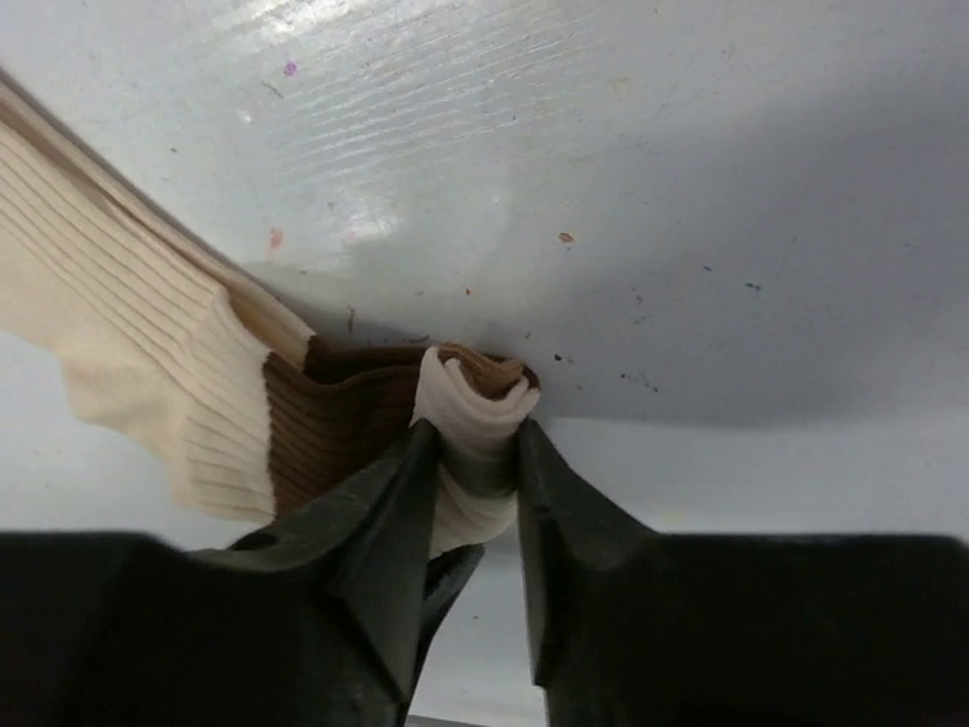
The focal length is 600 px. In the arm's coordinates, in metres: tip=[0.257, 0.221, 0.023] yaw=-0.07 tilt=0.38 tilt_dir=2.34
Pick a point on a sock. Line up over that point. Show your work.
Sock: pixel (137, 349)
Spot straight below the gripper: (475, 434)
Offset right in the picture ≈ -0.107 m
Offset up in the picture ≈ 0.002 m
Picture right, in the arm's axes = (cos(yaw), sin(yaw)) = (cos(-0.07), sin(-0.07)) = (0.998, -0.070)
Picture up, in the arm's axes = (-sin(yaw), cos(yaw)) = (0.070, 0.998)
Move = offset right × picture right + offset up × picture up = -0.107 × (0.998, -0.070) + 0.002 × (0.070, 0.998) = (-0.107, 0.009) m
Target = tip + move = (0.257, 0.221) + (-0.107, 0.009) = (0.150, 0.230) m
Distance to move = √((-0.107)² + 0.009²) = 0.107 m
Lined up before the move (within 0.02 m)? 0.107 ≥ 0.02, so no
